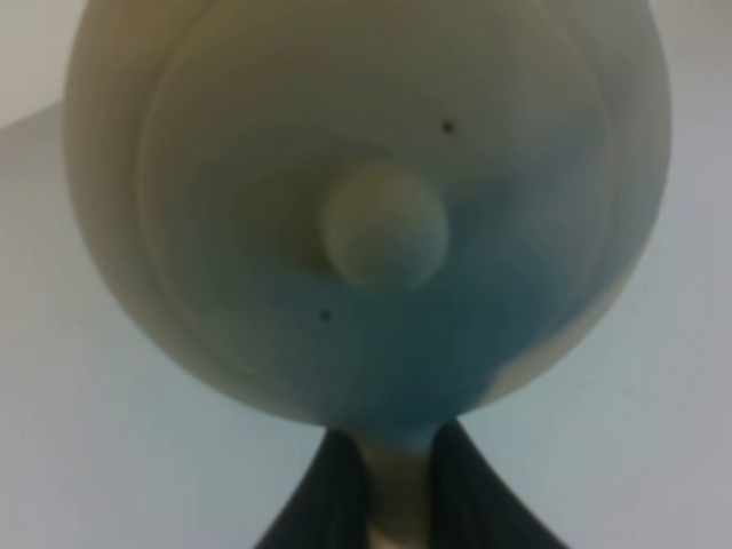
I want to know how far point (611, 526) is from point (543, 498). [m]

0.023 m

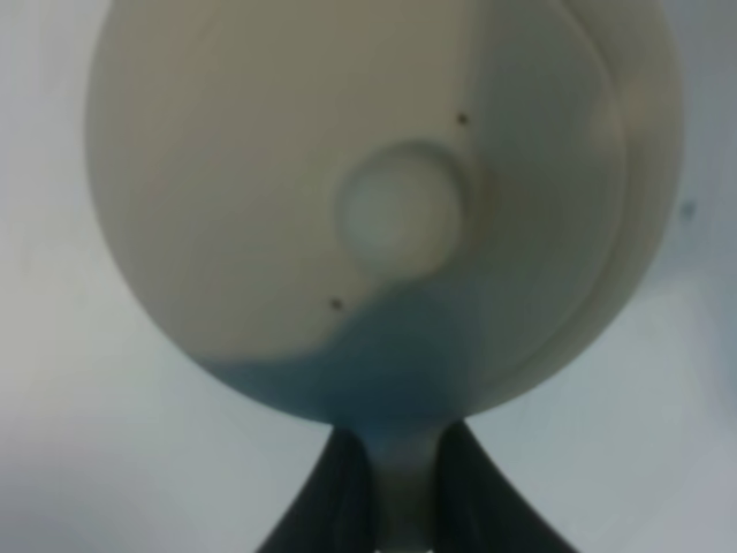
I want to know how far point (587, 411) is from point (7, 262).
A: 0.278 m
B: 0.170 m

B

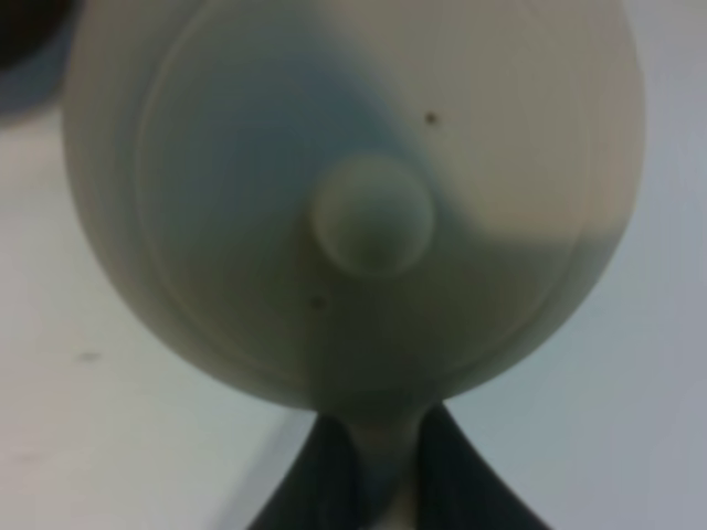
I want to know how far point (278, 507) is from point (331, 476).
A: 0.042 m
B: 0.020 m
C: 0.087 m
D: 0.010 m

D

